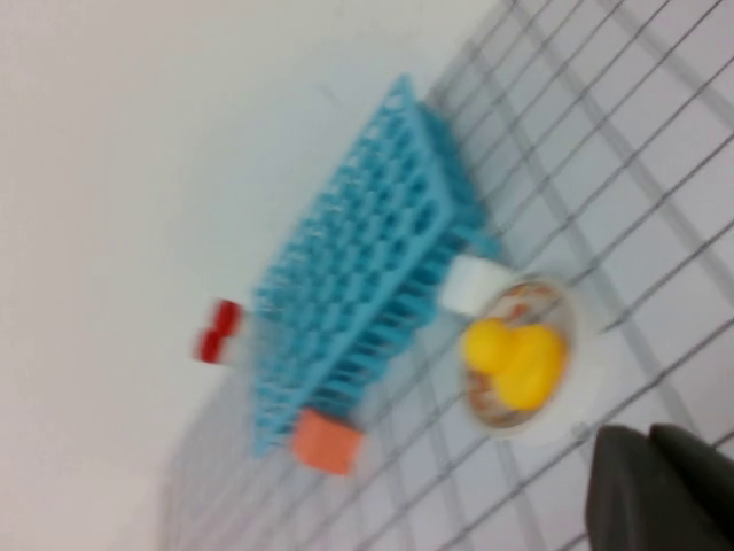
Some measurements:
Operator: Estimate the camera's range to pixel column 311, row 83.
Robot: 60.2 cm
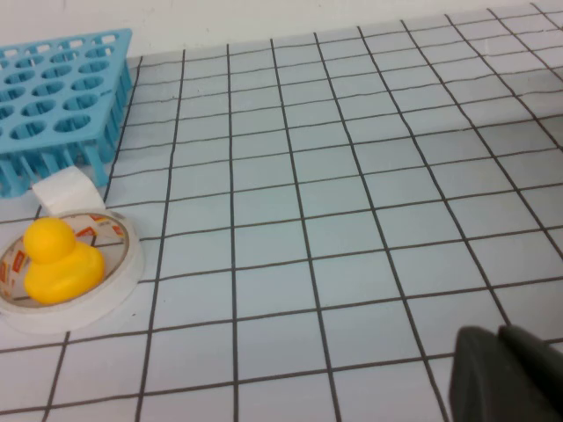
Operator: Estimate the camera's range to pixel column 540, row 287.
Robot: 30.0 cm
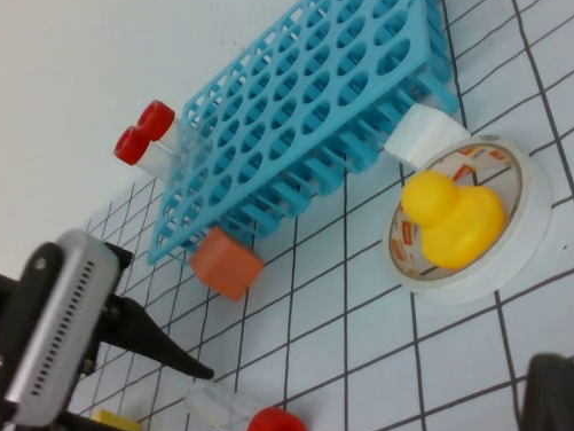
Operator: Estimate the camera's range to pixel column 549, row 307.
Robot: 30.4 cm
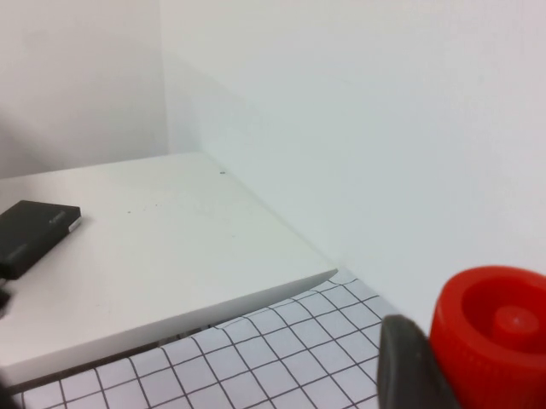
Operator: Estimate the camera's range to pixel column 209, row 81.
Robot: 105.9 cm
